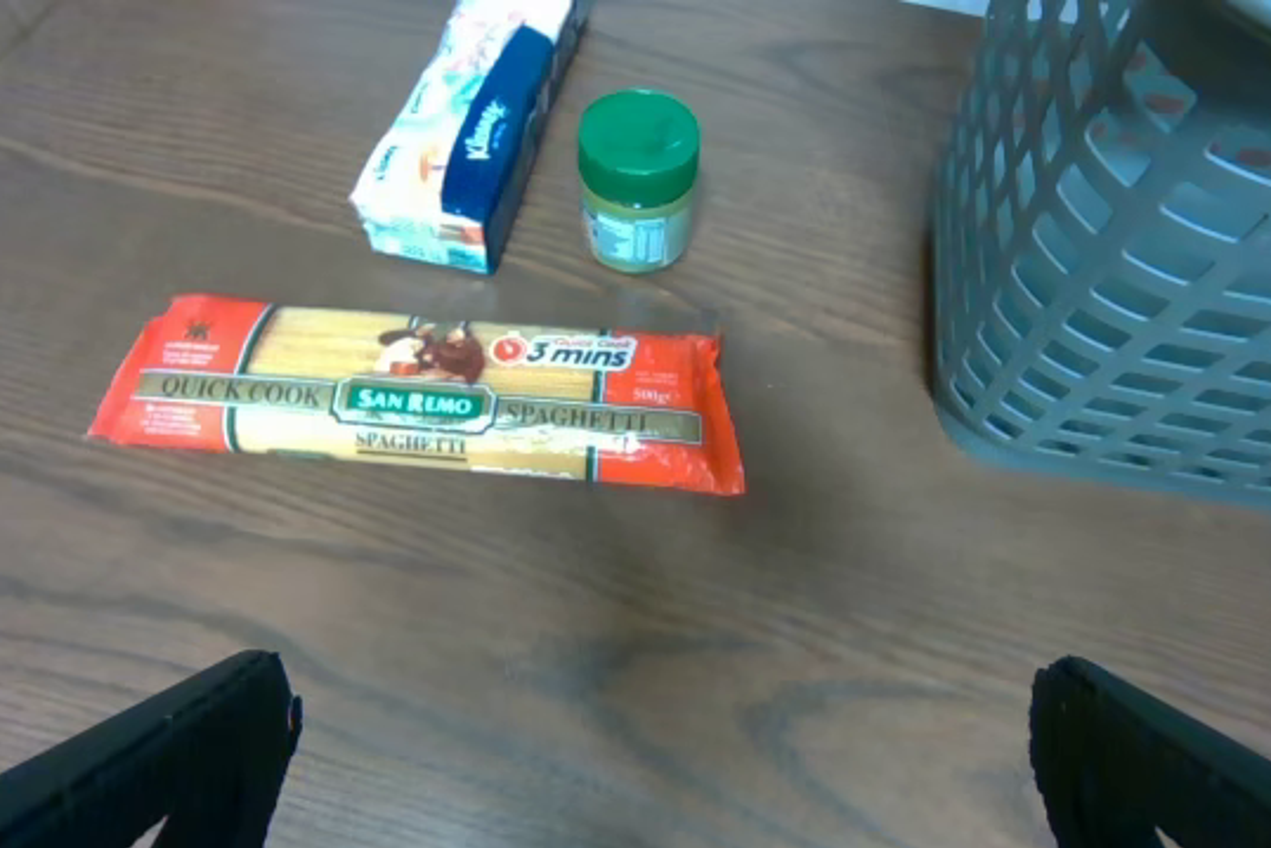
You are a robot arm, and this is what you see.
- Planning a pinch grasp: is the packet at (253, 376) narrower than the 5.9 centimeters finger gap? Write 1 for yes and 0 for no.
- 0
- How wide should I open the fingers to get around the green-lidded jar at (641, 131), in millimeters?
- The breadth of the green-lidded jar at (641, 131) is about 61 millimeters.
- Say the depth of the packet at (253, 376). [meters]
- The range from the camera to the packet at (253, 376) is 0.383 meters.
